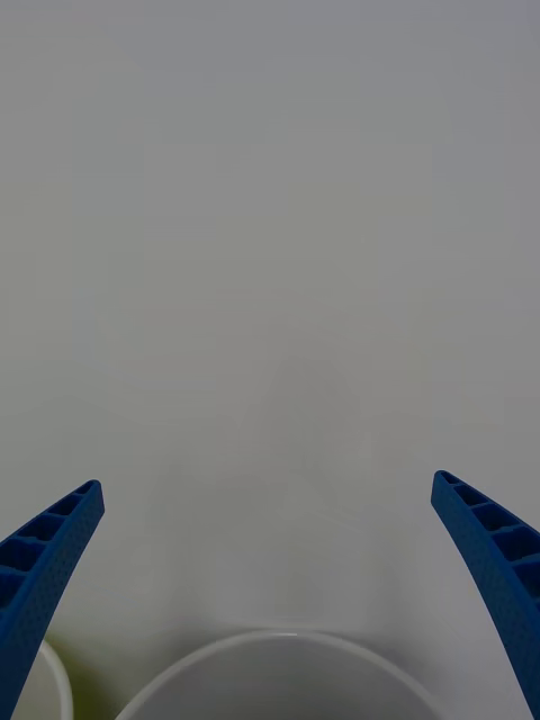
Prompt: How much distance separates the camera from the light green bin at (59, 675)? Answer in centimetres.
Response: 26.3

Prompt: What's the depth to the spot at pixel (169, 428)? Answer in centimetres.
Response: 27.4

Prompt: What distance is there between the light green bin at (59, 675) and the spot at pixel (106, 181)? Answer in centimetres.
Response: 29.7

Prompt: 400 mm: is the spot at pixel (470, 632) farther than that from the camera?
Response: no

